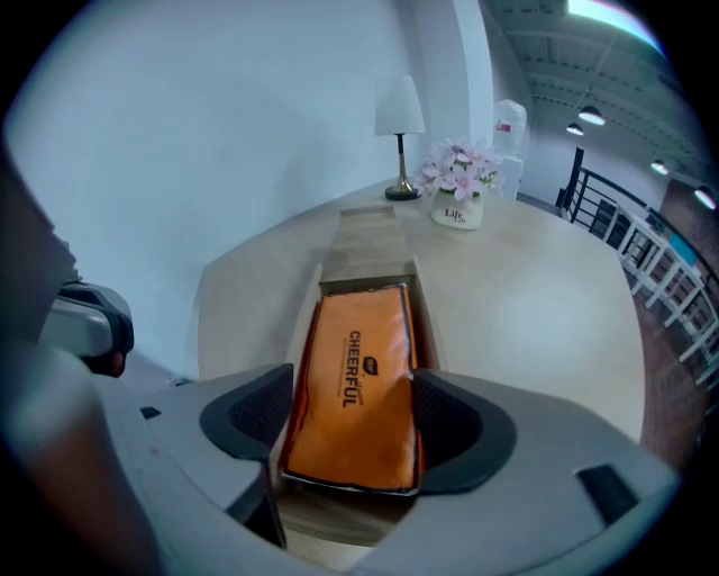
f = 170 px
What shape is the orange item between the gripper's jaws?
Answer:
It is roughly a rectangular block.
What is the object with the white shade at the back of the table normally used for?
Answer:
It is a lamp, used for giving light.
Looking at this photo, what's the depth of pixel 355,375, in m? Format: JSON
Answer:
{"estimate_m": 0.104}
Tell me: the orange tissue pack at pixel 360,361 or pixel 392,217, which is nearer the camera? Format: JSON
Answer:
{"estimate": "orange tissue pack at pixel 360,361"}
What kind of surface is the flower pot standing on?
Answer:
It is standing on a pale table with a rounded edge.
